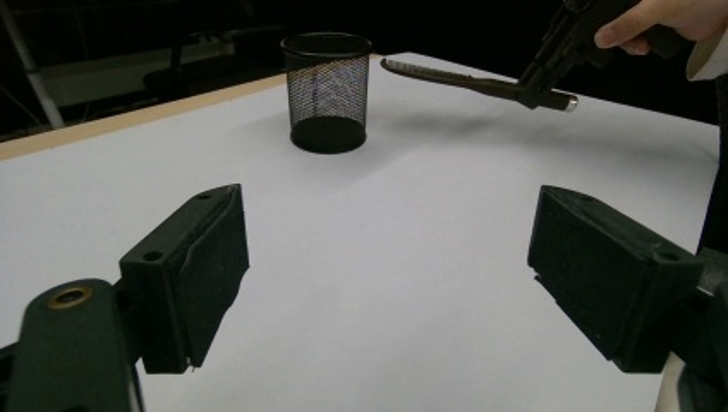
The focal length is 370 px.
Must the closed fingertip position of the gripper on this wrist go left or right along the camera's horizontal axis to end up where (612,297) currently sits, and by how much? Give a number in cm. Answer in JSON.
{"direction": "right", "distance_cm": 4.2}

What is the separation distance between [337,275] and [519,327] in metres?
0.118

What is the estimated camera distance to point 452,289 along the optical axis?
0.806 ft

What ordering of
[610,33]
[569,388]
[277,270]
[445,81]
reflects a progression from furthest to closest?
1. [445,81]
2. [610,33]
3. [277,270]
4. [569,388]

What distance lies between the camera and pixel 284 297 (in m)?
0.233

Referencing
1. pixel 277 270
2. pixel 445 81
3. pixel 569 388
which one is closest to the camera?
pixel 569 388

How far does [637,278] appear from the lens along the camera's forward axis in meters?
0.071

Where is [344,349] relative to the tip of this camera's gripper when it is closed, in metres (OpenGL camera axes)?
(-0.021, -0.078, -0.095)

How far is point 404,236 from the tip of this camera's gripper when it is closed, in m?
0.178

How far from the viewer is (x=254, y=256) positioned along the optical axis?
0.859ft

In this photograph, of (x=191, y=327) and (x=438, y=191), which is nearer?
(x=191, y=327)

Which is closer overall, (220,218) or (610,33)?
(220,218)

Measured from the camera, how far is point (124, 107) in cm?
170.5

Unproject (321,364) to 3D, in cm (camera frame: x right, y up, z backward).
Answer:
(-2.2, -8.5, -19.9)

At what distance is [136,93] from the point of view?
1545mm

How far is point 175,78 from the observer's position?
1016mm

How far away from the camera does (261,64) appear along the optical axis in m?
1.323

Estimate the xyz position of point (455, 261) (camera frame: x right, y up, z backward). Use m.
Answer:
(0.066, -0.040, -0.267)

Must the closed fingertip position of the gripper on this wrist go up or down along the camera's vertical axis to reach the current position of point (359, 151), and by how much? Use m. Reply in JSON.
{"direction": "up", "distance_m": 0.059}

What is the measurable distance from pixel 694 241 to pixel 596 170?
4.39 inches

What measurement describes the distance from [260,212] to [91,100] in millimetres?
1574

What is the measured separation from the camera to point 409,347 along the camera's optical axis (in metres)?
0.209

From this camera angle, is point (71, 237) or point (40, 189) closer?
point (71, 237)

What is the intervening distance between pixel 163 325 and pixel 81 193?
1.035 ft

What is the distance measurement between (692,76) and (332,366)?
415 mm

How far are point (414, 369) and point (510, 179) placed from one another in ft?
0.754

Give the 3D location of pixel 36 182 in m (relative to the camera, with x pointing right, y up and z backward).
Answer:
(-0.284, 0.020, -0.321)
